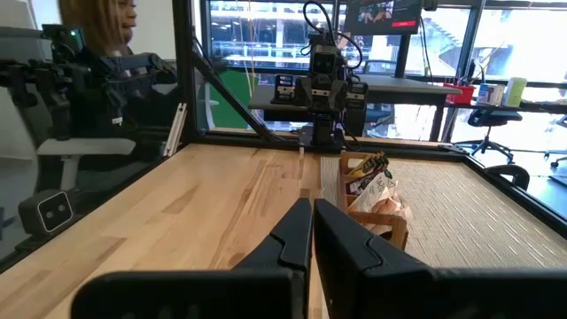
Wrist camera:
For this image, determine the depth of the surface at column 230, row 190.
Answer: Around 0.53 m
For this image, determine the depth of the surface at column 69, row 31.
Answer: Around 0.64 m
For this image, determine the depth of the surface at column 463, row 68.
Answer: Around 3.43 m
For this image, determine the depth of the surface at column 502, row 154.
Answer: Around 3.34 m
For this image, determine the depth of the surface at column 500, row 145.
Answer: Around 3.34 m
For this image, determine the depth of the surface at column 444, row 12.
Answer: Around 3.31 m
How far into the scene is the surface at column 317, row 50, counting from the camera?
Answer: Around 0.56 m
